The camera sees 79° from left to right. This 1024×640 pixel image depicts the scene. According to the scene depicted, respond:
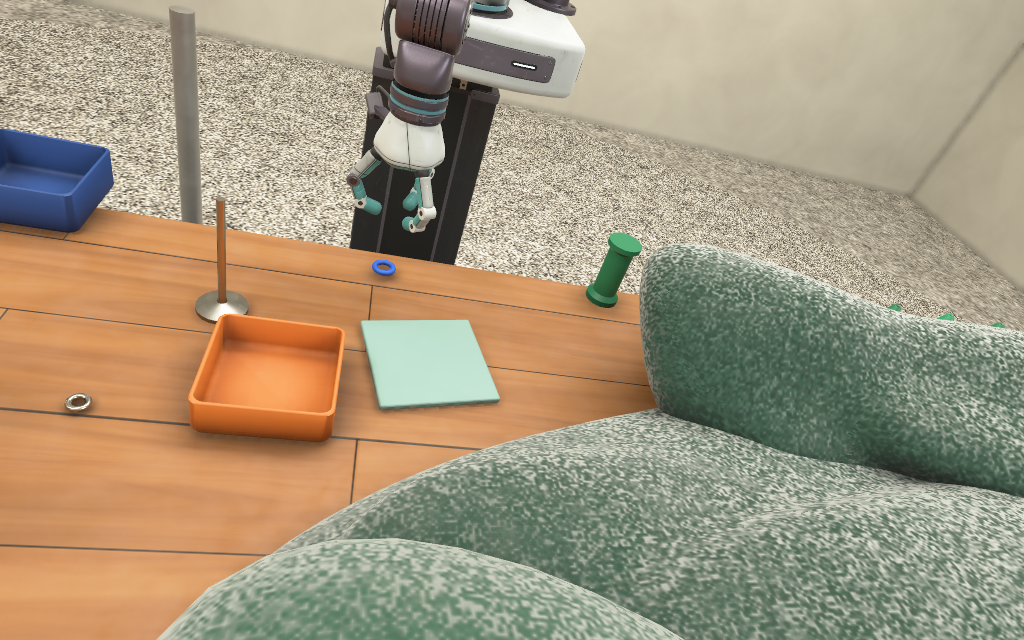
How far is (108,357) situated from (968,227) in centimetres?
473.3

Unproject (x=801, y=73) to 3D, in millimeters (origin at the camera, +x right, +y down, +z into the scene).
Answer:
(1736, -1478, 3746)

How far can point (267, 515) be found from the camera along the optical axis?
505 mm

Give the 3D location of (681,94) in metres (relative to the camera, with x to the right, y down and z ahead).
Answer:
(1.017, -1.353, 3.748)

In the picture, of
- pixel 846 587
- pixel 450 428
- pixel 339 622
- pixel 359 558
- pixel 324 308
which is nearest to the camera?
pixel 339 622

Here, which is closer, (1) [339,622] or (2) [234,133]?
(1) [339,622]

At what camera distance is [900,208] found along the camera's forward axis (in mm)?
4177

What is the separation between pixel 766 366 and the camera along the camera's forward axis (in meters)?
0.599

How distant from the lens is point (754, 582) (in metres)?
0.396

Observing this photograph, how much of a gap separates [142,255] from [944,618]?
2.602 ft

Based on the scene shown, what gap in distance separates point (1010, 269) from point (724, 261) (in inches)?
159.40

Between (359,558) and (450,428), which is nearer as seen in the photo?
(359,558)

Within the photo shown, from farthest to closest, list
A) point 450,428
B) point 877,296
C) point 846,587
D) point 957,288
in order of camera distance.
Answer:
point 957,288 → point 877,296 → point 450,428 → point 846,587

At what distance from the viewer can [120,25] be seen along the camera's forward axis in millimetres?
3042

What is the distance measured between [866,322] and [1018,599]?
27.6 centimetres

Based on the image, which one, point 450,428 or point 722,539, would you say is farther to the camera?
point 450,428

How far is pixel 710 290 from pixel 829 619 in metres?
0.327

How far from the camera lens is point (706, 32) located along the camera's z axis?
138.96 inches

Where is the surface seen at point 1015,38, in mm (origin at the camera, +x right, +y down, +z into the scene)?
(3024, -1691, 3753)

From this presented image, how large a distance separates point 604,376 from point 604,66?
3.246 meters

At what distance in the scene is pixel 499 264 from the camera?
7.637 feet

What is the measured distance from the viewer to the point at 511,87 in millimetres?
853

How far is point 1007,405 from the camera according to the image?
58.9 centimetres
